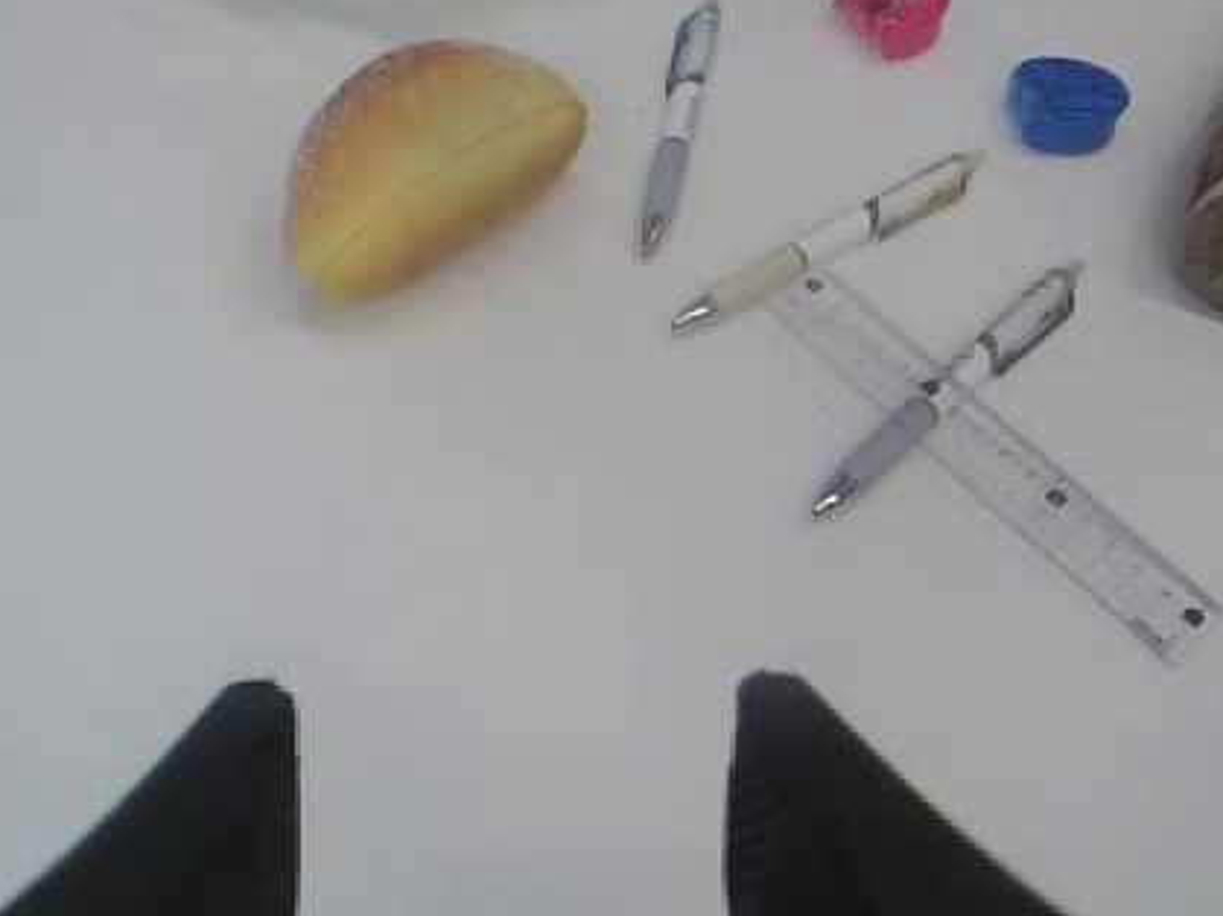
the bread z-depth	17.7 inches
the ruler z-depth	17.3 inches
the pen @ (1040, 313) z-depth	18.7 inches
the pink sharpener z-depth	22.1 inches
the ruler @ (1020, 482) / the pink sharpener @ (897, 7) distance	8.5 inches
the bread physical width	2.6 inches
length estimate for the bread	4.1 inches
